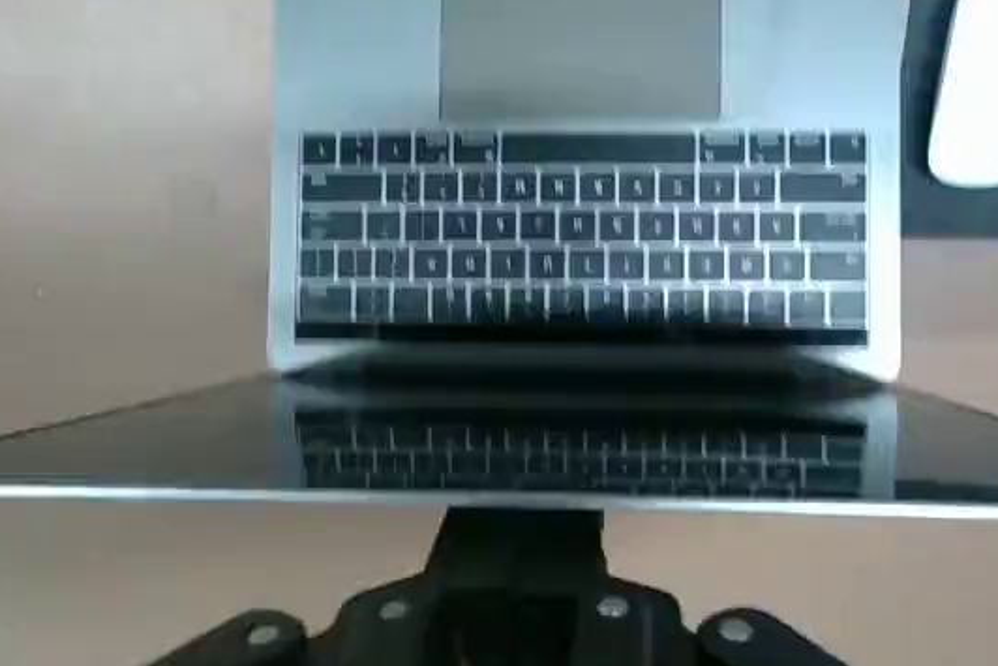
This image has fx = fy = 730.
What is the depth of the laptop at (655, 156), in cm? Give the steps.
True span: about 30.1 cm
Edge pixels: (275, 150), (898, 160)
Span in pixels = sqrt((898 - 275)^2 + (160 - 150)^2) = 623 px
Distance = focal length * true span / span in pixels = 730 * 30.1 / 623 = 35.3 cm
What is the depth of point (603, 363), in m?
0.35
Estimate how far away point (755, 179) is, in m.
0.34
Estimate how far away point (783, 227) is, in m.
0.34
